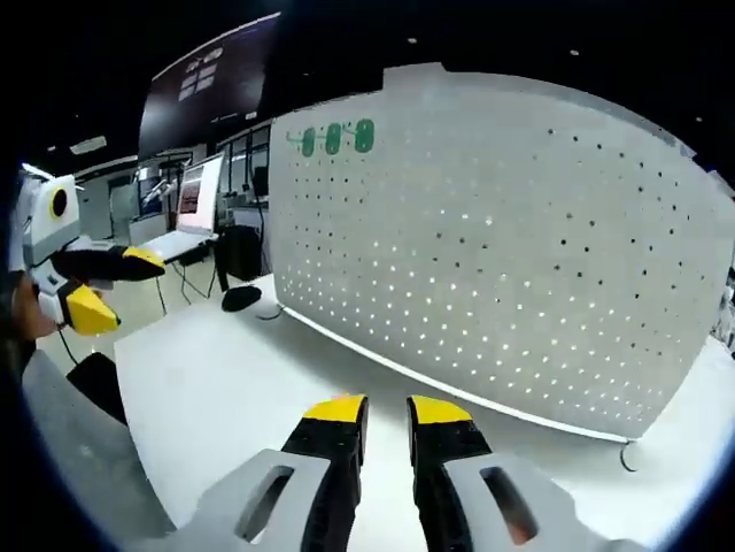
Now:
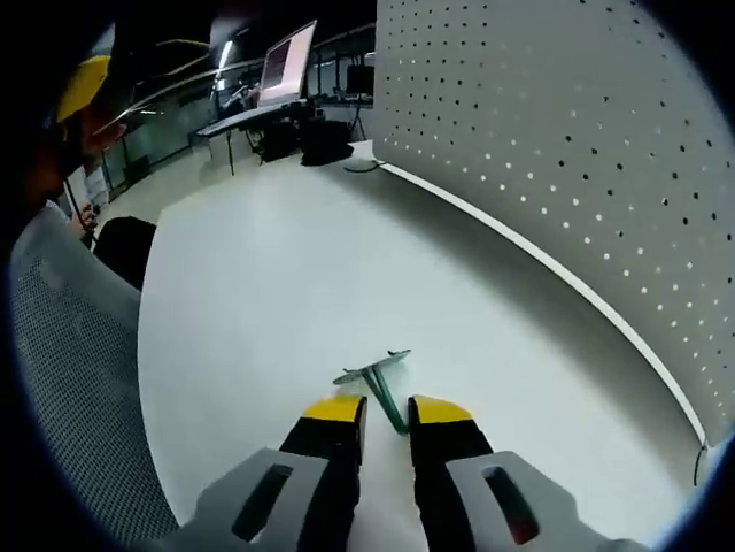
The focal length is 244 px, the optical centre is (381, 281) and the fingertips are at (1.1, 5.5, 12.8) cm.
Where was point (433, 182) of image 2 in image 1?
[326, 326]
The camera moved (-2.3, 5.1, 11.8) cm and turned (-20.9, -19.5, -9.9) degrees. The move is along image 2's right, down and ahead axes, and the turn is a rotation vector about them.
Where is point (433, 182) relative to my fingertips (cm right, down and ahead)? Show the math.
In image 1: (326, 326)
Lens distortion: too large to triangulate
Depth by eye ~ 29.6 cm
Right of the camera ~ 6.8 cm
Down from the camera ~ -13.1 cm
From the fingertips = (right, down, depth) - fingertips = (6.8, -13.1, 29.6) - (1.1, 5.5, 12.8) = (5.7, -18.6, 16.8) cm
Would the fingertips close on that exact spot? no
